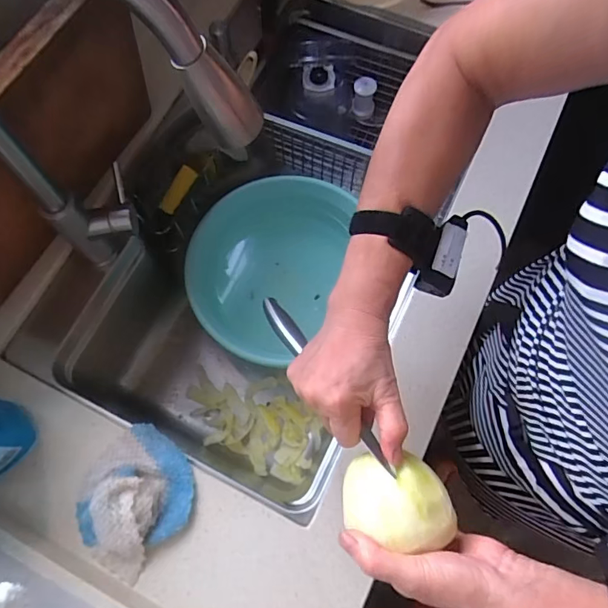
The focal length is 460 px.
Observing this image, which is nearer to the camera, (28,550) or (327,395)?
(327,395)

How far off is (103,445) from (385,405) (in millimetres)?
367

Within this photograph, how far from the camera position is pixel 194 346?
80.5 centimetres

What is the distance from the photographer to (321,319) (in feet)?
2.596

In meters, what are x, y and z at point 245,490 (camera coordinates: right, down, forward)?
(-0.070, 0.223, 0.535)

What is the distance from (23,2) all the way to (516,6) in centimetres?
44.9

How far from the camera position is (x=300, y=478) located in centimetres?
70.2

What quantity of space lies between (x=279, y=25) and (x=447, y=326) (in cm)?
62.3

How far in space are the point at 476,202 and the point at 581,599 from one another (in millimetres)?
500

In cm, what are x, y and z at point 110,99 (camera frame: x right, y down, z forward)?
(-25.7, -26.9, 59.7)

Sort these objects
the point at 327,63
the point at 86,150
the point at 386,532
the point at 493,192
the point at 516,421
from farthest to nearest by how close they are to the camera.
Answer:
1. the point at 327,63
2. the point at 493,192
3. the point at 86,150
4. the point at 516,421
5. the point at 386,532

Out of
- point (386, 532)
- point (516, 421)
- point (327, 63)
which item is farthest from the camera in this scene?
point (327, 63)

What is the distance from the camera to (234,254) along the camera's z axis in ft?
2.643

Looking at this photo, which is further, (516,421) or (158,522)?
(158,522)

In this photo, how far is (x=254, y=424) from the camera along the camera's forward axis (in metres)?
0.752

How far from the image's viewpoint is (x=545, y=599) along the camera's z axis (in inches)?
12.26

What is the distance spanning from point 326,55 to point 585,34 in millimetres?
555

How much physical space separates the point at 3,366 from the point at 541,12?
652 millimetres

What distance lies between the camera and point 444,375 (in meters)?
0.574

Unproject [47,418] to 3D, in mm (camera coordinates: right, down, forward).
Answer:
(-326, 147, 558)

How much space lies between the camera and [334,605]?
48.8 centimetres

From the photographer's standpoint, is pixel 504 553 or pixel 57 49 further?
pixel 57 49

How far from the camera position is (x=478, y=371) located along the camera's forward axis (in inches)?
22.48
